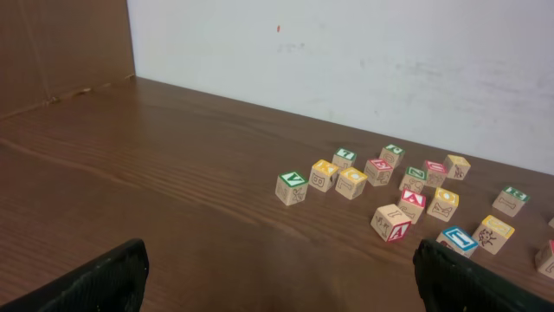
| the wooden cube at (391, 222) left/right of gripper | right |
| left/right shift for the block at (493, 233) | 10.1 in to the right |
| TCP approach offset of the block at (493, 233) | 7.4 in |
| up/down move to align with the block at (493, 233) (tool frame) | 6.2 in down |
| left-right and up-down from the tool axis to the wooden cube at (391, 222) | 5.1 in to the right, 5.4 in down |
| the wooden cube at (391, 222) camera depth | 12.6 in |
